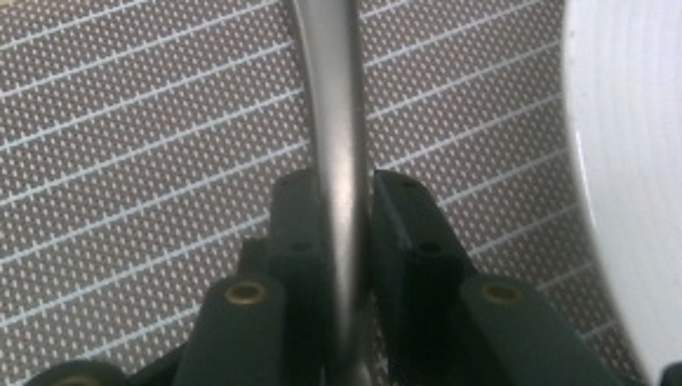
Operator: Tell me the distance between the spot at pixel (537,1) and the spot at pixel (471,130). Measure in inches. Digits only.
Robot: 1.6
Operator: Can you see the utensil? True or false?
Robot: true
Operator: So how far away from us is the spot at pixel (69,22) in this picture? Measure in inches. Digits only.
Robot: 4.6
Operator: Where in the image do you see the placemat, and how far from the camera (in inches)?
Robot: (92,132), 4.4 inches
